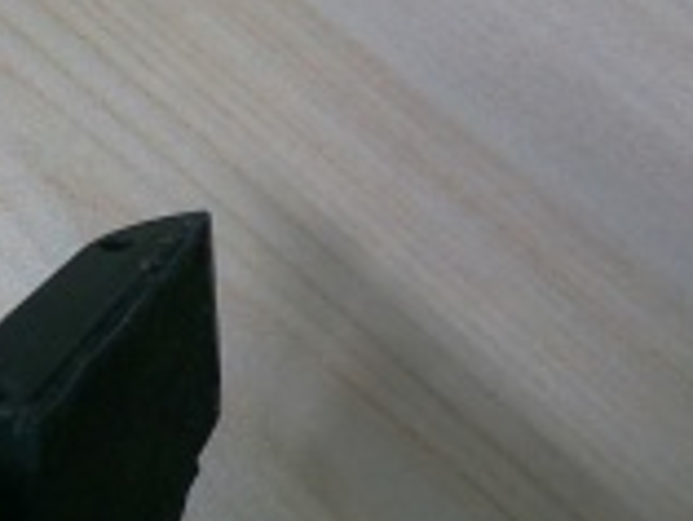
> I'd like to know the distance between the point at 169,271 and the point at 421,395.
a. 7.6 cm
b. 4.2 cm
b
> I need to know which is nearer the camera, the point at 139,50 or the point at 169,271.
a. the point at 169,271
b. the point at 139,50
a
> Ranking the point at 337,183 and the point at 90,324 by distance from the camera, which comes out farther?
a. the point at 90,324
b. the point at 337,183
b
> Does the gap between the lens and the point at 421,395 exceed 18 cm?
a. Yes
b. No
b
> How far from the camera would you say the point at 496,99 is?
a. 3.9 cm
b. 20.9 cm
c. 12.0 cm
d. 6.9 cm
c
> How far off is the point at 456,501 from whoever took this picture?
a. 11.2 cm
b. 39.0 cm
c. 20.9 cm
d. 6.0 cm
a
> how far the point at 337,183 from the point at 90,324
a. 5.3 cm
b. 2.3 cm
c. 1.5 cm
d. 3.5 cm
a
